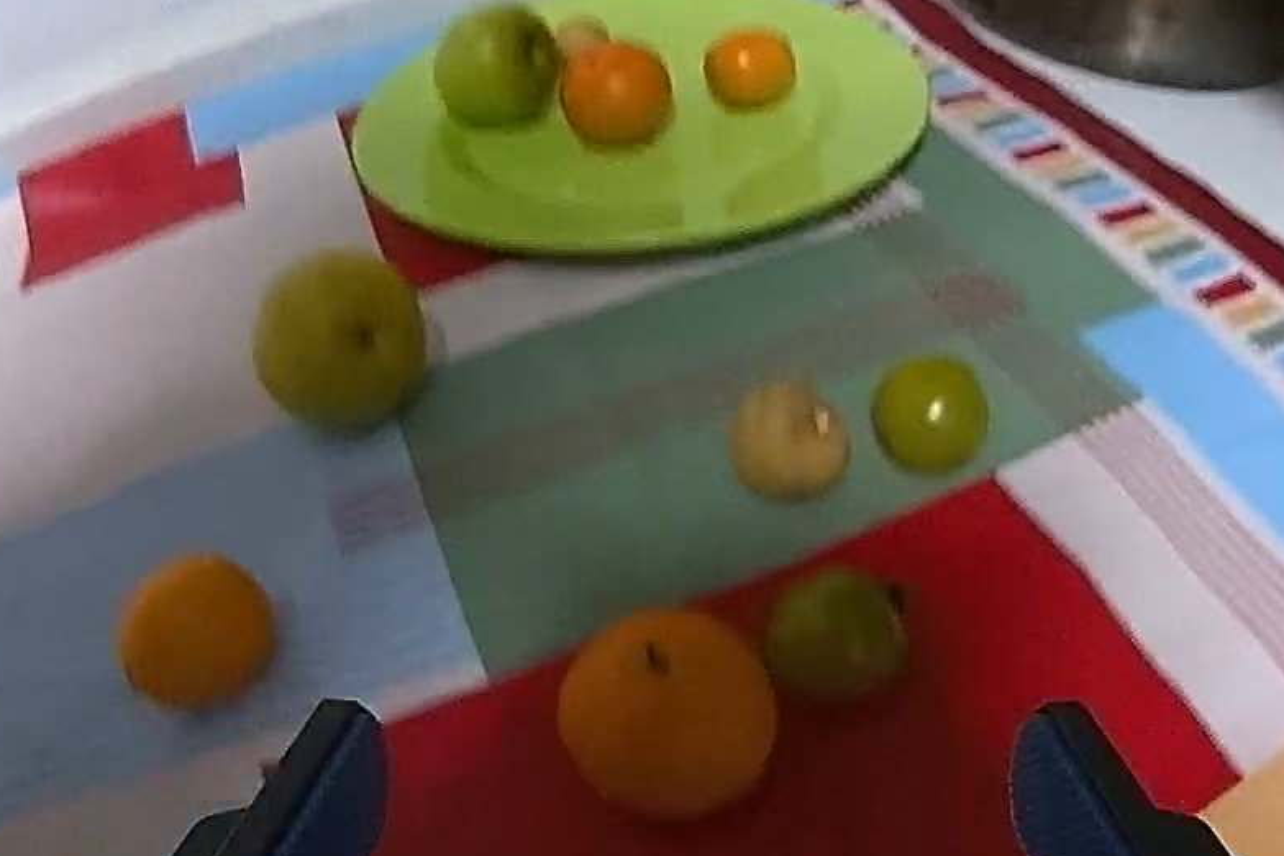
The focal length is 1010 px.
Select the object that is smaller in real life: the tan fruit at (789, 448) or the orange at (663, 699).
The tan fruit.
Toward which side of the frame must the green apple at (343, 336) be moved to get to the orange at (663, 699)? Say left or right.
Right.
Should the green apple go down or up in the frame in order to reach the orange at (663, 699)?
Down.
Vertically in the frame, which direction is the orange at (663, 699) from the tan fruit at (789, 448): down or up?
Down.
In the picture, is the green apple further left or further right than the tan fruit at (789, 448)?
Left.
